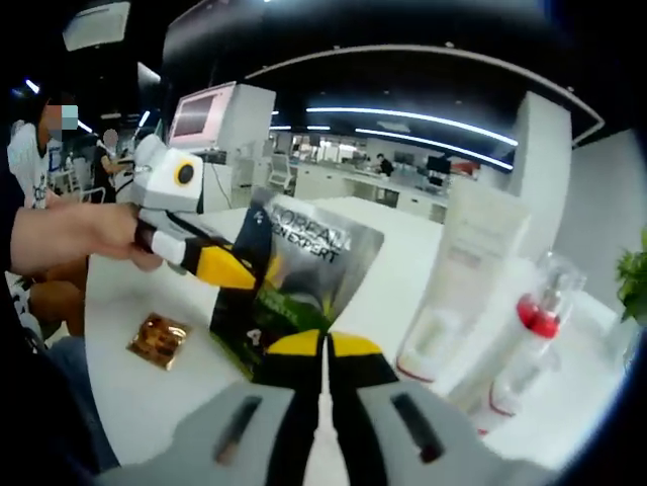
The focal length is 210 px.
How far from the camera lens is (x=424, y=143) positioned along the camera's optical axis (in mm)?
4425

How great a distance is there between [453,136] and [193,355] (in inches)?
216.55

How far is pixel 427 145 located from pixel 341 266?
5521 millimetres

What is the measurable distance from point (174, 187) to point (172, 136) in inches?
29.49

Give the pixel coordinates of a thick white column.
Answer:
[541, 152]

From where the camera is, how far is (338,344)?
99mm

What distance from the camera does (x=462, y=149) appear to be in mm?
3972

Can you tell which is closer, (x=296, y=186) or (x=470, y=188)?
(x=470, y=188)

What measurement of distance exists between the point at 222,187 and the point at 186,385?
2151 millimetres

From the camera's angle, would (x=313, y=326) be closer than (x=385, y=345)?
Yes

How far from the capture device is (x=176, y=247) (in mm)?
146

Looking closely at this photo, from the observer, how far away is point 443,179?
4187 mm

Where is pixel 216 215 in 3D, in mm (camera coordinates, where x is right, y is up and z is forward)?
(-303, 74, 558)

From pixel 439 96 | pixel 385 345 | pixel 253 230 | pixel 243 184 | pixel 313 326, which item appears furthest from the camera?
pixel 243 184

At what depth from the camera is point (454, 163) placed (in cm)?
416.8

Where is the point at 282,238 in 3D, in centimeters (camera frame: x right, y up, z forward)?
(-2.8, 0.2, 15.1)

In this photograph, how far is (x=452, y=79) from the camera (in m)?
2.020

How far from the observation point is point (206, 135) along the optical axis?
1.876ft
